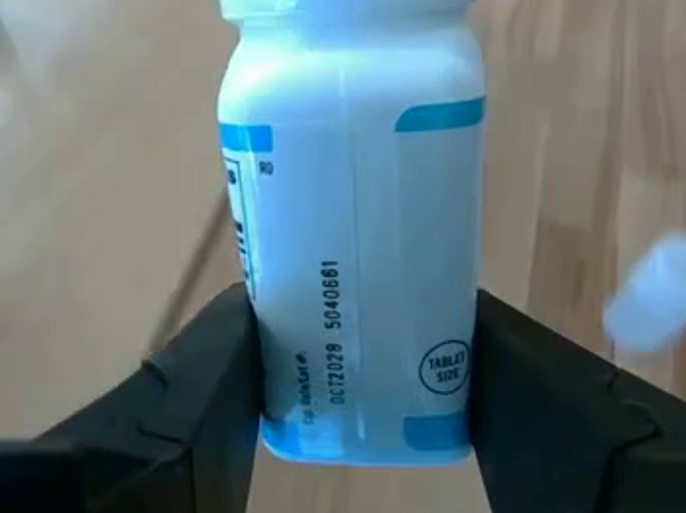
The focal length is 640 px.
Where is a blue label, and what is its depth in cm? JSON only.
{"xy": [356, 183], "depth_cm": 8.0}
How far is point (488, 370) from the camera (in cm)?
8.7
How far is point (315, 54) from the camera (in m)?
0.077
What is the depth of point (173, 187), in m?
0.184
